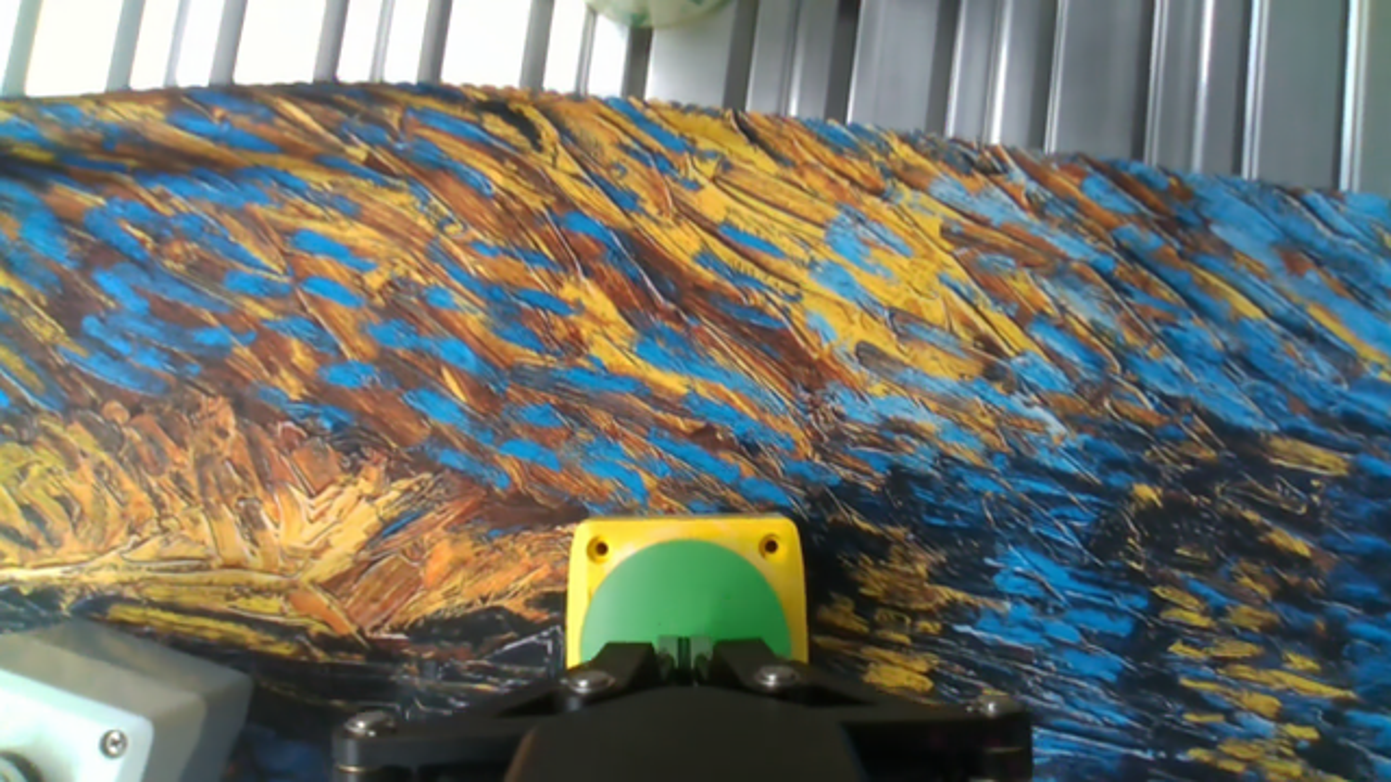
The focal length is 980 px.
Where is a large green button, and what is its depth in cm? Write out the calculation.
Pixel: (683, 589)
Edges: (591, 601), (776, 598)
Apparent span = √((776 - 591)² + (601 - 598)²) = 185 px
Real span ≈ 5.3 cm
Depth = focal length · real span / apparent span = 980 · 5.3 / 185 = 28.1 cm
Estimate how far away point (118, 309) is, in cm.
37.3
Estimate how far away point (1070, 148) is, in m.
0.39
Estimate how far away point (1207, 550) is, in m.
0.37
